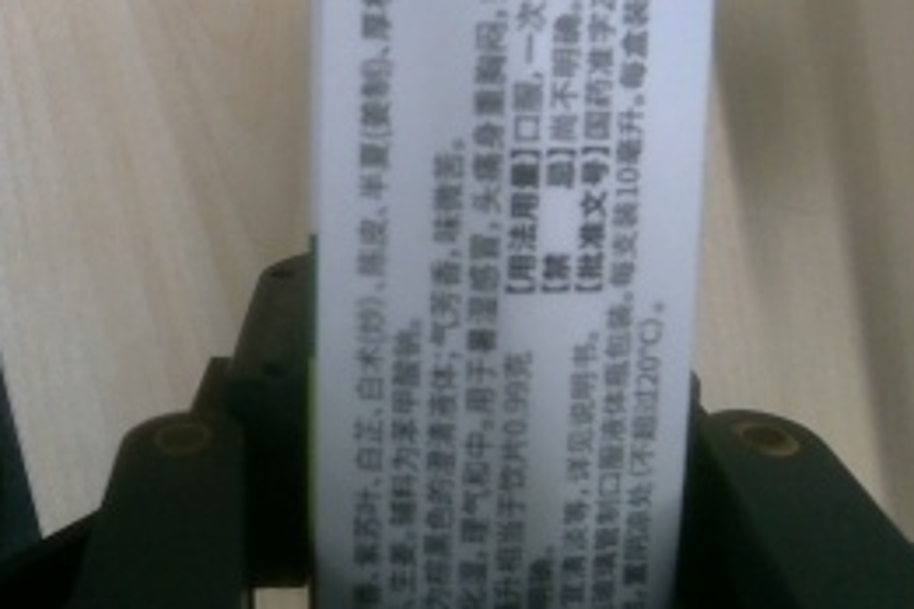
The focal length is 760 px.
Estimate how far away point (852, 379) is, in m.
0.172
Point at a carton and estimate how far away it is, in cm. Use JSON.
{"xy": [509, 106], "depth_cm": 6.0}
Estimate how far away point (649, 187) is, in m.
0.062
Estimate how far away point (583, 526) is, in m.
0.066
